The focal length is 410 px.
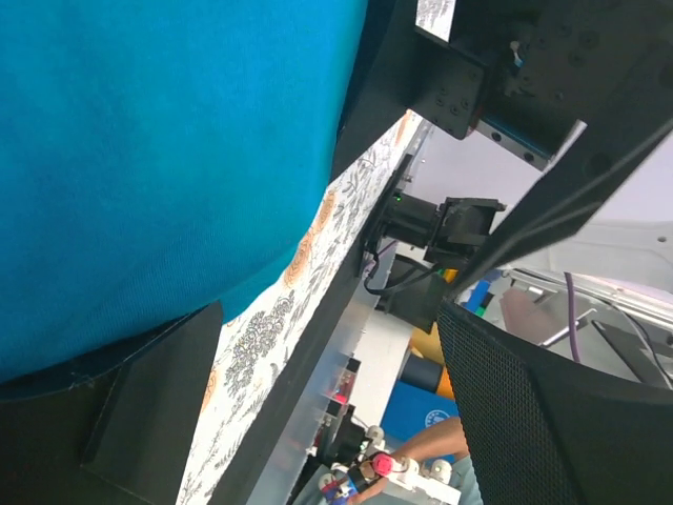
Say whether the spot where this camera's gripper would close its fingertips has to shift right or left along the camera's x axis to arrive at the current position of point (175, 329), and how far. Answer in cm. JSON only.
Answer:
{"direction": "left", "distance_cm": 4.0}

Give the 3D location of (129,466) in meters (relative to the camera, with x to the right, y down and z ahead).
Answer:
(-0.042, 0.044, 0.085)

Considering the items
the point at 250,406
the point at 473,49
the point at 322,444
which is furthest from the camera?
the point at 322,444

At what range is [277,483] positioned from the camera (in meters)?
0.529

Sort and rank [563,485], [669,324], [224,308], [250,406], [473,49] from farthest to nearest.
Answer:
[669,324]
[250,406]
[473,49]
[224,308]
[563,485]

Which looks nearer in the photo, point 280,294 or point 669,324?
point 280,294

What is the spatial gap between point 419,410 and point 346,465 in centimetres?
184.8

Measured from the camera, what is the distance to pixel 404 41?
0.192 m

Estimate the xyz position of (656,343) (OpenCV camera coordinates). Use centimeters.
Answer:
(70.6, 18.7, 87.5)

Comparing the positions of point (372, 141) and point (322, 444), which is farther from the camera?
point (322, 444)

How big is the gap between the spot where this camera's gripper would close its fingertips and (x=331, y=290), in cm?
25.7

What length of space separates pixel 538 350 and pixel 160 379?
0.090 m

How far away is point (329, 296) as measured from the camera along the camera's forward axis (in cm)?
40.9

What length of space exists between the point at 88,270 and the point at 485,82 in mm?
187

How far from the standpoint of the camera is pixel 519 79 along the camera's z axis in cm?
17.5

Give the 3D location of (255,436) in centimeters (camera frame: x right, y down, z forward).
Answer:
(-5.7, 14.1, 32.1)

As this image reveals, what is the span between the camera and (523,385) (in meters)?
0.082

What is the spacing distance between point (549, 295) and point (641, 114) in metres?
1.005

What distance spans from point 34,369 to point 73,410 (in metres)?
0.024

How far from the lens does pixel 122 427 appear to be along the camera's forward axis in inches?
3.25

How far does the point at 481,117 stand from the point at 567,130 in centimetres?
4.3

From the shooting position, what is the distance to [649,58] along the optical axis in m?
0.123

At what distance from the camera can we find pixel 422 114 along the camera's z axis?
0.776 ft

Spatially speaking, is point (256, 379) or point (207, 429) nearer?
point (207, 429)

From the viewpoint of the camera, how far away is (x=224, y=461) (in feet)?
0.884

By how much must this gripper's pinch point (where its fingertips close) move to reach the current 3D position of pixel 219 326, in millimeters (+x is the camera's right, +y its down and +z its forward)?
(-39, 8, 4)

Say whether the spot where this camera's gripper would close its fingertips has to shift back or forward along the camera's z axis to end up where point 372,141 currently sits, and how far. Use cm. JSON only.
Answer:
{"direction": "forward", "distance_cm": 8.1}
